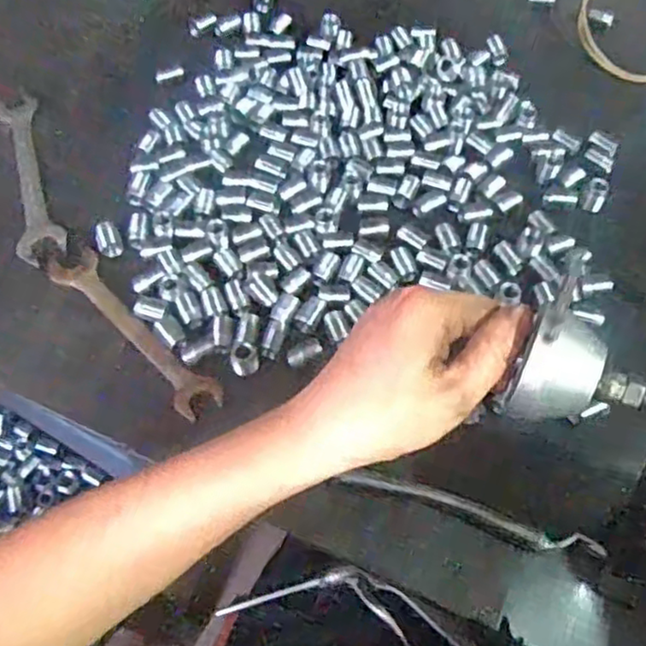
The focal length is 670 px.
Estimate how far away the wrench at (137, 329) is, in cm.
48.7
